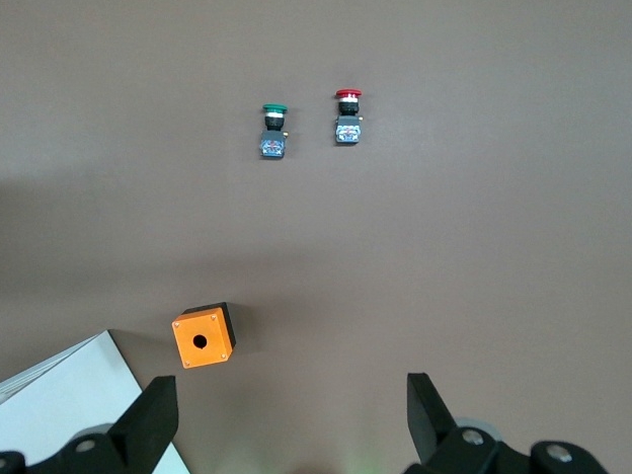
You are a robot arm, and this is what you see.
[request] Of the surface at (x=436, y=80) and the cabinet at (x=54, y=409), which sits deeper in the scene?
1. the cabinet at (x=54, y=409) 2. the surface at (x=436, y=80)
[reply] 2
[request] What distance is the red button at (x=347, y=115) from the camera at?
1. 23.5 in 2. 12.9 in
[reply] 1
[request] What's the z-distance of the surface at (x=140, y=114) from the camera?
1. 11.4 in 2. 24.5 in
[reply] 2
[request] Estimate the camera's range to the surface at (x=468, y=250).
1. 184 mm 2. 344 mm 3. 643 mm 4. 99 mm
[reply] 3
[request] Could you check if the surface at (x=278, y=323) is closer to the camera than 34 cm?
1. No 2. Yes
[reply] 1
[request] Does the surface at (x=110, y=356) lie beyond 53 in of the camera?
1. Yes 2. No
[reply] 2
